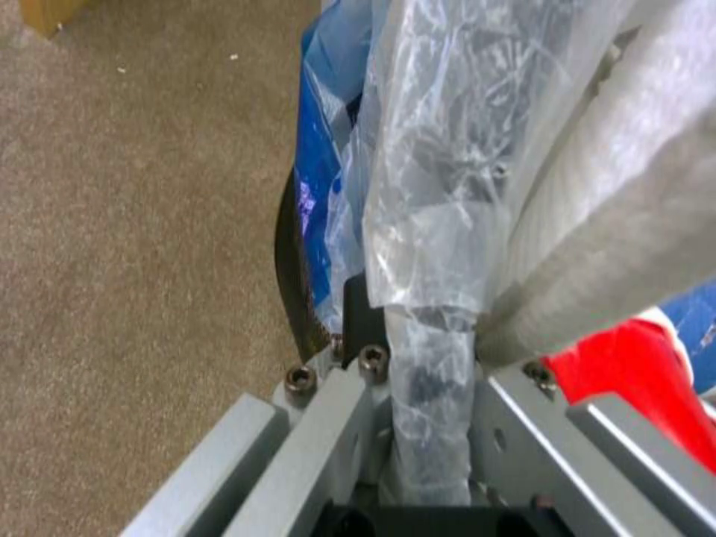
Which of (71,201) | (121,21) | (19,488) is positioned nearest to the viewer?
(19,488)

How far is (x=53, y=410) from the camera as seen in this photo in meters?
0.318

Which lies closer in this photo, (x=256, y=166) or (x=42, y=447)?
(x=42, y=447)

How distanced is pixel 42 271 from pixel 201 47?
0.294 meters

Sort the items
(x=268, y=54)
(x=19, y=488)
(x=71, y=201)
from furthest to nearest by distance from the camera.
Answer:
1. (x=268, y=54)
2. (x=71, y=201)
3. (x=19, y=488)

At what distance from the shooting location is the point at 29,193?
359mm

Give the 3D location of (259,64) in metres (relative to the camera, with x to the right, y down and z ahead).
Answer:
(-0.147, -0.232, 0.541)

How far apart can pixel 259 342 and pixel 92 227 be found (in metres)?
0.195

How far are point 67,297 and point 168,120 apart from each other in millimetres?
192

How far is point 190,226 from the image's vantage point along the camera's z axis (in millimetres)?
420

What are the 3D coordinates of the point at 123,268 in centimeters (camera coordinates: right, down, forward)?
(-24.4, -0.2, 37.5)

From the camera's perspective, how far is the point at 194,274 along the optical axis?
406mm

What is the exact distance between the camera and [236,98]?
1.650 ft

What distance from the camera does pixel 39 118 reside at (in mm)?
379

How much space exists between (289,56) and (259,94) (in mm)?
89

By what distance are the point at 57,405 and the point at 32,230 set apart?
5.26 inches

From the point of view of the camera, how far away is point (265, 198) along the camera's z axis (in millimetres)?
478

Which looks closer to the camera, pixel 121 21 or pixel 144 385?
pixel 144 385

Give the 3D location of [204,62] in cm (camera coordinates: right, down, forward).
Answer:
(-21.0, -21.6, 49.6)

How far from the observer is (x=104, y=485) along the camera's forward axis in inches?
12.50

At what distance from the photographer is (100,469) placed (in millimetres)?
319

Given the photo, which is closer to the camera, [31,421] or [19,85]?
[31,421]

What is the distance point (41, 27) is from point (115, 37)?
7.0cm
